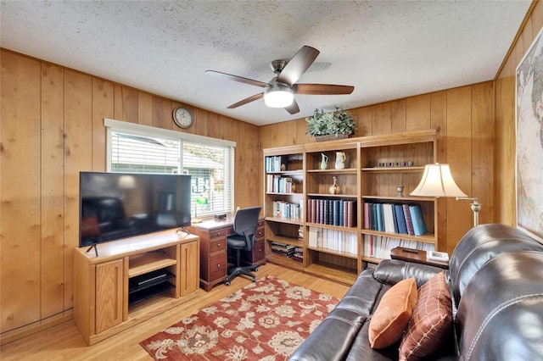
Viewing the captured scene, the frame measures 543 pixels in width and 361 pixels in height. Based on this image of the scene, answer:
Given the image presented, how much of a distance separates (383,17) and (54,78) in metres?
2.82

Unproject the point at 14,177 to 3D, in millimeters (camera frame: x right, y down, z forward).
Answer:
(-2177, -25, 1925)

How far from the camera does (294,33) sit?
1.62m

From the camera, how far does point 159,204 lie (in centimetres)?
254

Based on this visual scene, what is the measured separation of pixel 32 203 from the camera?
6.59ft

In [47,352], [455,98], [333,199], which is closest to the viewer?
[47,352]

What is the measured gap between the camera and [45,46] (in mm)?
1815

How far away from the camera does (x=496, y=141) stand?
7.45 ft

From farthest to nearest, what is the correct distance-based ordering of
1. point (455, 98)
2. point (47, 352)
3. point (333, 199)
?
point (333, 199)
point (455, 98)
point (47, 352)

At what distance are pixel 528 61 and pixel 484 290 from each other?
1474 millimetres

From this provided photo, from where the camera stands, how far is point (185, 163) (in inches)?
127

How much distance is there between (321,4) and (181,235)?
8.45ft

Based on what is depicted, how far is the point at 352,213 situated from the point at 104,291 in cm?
274

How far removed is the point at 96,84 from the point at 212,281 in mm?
2539

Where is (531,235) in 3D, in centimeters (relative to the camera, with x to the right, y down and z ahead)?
(151, 32, 132)

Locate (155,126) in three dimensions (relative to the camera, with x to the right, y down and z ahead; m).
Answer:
(-1.45, -0.68, 2.85)

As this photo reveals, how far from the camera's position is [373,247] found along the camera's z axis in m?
2.91

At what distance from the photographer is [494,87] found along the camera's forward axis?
2.34 m

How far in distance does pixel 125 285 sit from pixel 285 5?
8.42ft

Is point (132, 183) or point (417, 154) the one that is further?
point (417, 154)

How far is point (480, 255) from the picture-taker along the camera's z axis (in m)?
1.10

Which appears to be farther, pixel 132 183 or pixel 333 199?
pixel 333 199

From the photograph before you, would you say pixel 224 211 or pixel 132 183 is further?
pixel 224 211
